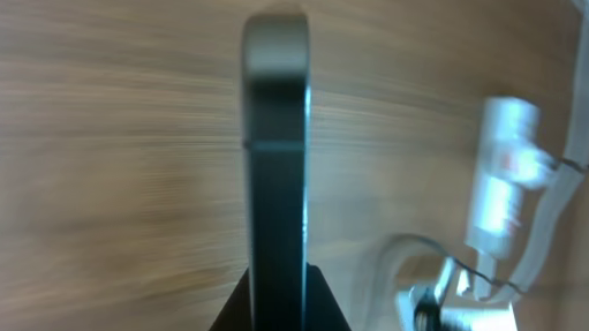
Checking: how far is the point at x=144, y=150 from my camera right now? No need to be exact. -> 24 centimetres
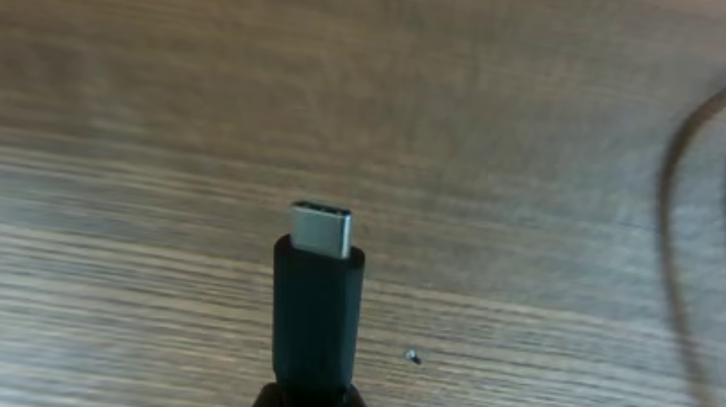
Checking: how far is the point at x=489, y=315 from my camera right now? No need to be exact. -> 16 centimetres
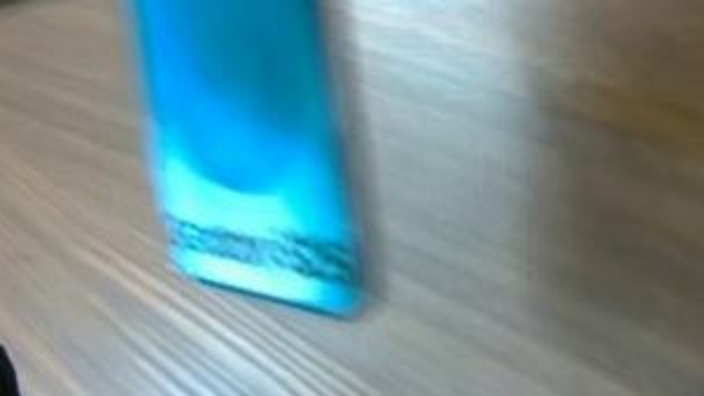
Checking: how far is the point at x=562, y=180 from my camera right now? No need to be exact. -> 25 centimetres
